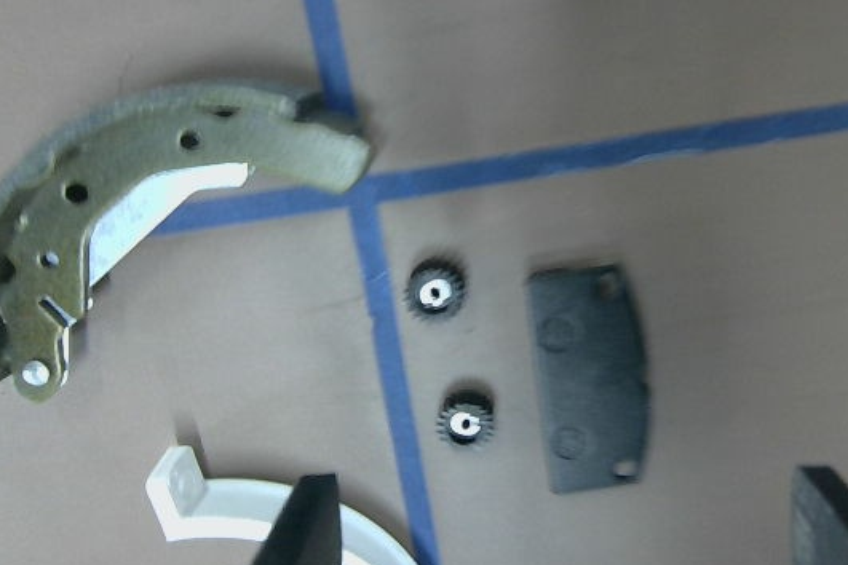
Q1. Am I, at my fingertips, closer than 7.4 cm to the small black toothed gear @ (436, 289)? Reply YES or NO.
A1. NO

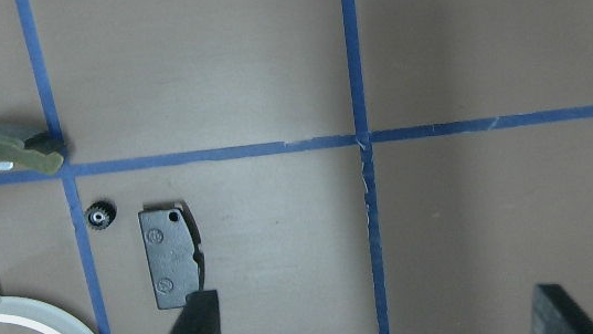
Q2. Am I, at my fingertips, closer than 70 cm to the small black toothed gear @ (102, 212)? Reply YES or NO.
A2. YES

